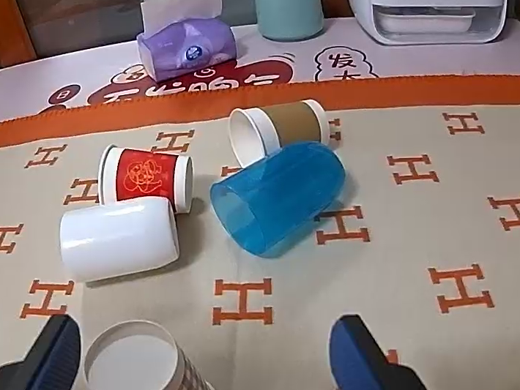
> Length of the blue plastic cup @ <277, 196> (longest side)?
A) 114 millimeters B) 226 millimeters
A
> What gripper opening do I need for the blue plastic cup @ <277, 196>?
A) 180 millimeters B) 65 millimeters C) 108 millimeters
B
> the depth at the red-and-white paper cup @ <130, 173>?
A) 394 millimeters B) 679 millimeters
A
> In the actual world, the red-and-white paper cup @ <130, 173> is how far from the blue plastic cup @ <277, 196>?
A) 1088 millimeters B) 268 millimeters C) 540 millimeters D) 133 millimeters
D
